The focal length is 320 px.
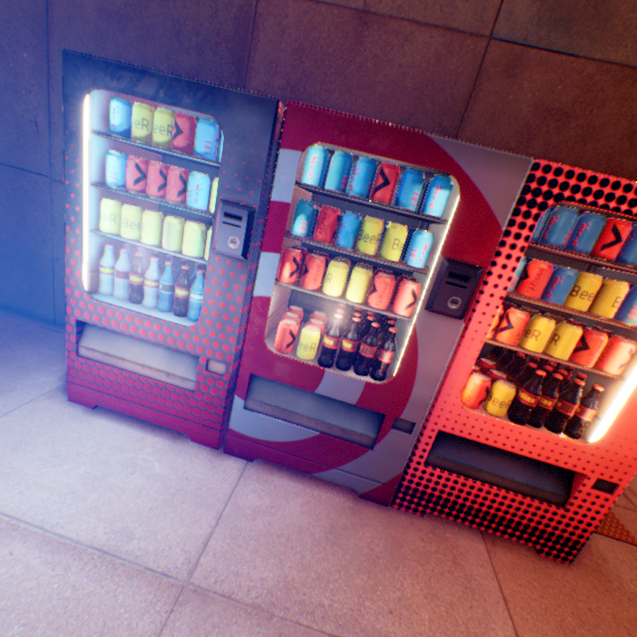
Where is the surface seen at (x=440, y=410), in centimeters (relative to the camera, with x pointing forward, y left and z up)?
(177, -68, -51)

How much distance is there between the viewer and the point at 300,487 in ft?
6.48

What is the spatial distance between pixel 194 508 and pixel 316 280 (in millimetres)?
1384

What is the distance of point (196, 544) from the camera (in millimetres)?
1521

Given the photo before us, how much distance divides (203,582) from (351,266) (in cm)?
195

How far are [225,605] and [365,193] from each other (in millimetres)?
1976

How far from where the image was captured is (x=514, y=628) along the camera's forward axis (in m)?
1.51

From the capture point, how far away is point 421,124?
6.93ft

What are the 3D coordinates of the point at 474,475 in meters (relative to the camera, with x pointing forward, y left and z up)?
(1.87, -0.91, -0.92)

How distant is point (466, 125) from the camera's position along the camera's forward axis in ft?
6.81

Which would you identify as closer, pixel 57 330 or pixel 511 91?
pixel 511 91

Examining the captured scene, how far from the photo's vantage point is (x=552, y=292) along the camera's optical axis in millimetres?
1652

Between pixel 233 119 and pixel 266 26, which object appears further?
pixel 266 26

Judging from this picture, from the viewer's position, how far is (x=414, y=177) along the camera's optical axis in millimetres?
1583

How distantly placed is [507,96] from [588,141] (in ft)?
1.93

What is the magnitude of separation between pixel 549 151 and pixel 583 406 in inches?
62.2

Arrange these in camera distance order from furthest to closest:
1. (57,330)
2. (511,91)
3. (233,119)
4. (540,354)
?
(57,330) → (511,91) → (540,354) → (233,119)

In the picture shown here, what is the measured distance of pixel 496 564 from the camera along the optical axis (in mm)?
1802

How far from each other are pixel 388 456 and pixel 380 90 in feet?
7.64

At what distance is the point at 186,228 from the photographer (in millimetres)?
1832

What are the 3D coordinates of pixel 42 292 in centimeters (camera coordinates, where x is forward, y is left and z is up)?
(297, 258, 25)

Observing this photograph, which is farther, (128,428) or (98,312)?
(128,428)

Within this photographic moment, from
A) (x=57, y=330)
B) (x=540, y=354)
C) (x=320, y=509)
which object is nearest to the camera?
(x=540, y=354)
